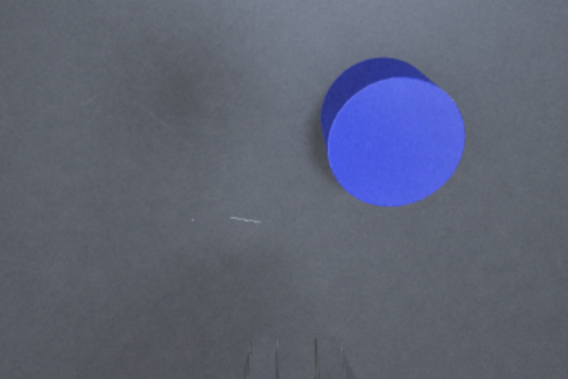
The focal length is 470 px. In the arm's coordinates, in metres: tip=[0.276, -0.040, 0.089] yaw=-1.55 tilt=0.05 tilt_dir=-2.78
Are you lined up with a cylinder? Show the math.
Cylinder: pixel (390, 132)
Spot straight below the gripper: (292, 192)
Offset right in the picture ≈ 0.031 m
Offset up in the picture ≈ 0.036 m
Picture right, in the arm's axes = (cos(yaw), sin(yaw)) = (cos(-1.55), sin(-1.55)) = (0.021, -1.000)
Picture up, in the arm's axes = (-sin(yaw), cos(yaw)) = (1.000, 0.021)
Move = offset right * picture right + offset up * picture up = 0.031 * (0.021, -1.000) + 0.036 * (1.000, 0.021) = (0.037, -0.030) m
Goal = tip + move = (0.276, -0.040) + (0.037, -0.030) = (0.313, -0.070) m
Length of the move = sqrt(0.037^2 + (-0.030)^2) = 0.048 m
Lined up (within 0.02 m)? 0.048 >= 0.02, so no
